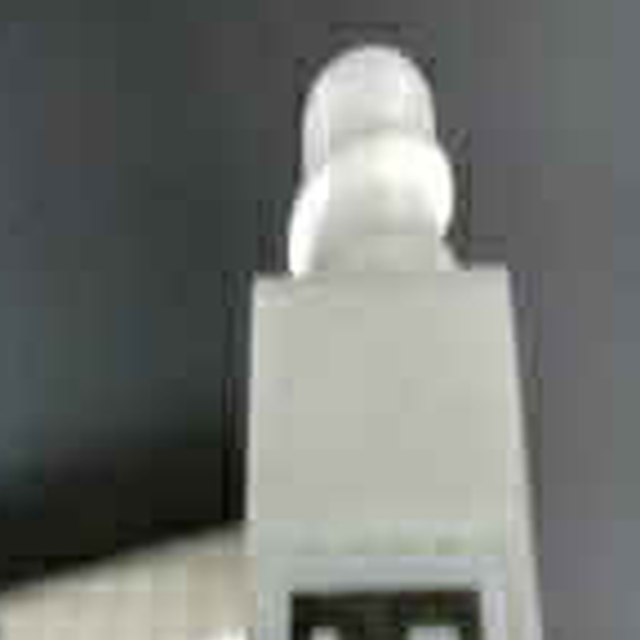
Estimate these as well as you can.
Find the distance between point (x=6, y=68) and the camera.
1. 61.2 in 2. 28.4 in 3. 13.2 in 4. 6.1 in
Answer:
4
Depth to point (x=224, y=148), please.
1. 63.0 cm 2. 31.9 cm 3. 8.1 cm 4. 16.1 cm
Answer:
4
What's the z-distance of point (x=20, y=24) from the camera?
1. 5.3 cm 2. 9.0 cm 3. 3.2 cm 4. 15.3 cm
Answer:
4
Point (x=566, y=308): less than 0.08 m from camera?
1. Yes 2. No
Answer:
2
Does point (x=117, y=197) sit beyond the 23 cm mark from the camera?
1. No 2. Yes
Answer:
1
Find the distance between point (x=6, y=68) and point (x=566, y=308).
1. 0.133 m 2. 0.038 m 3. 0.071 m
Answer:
1
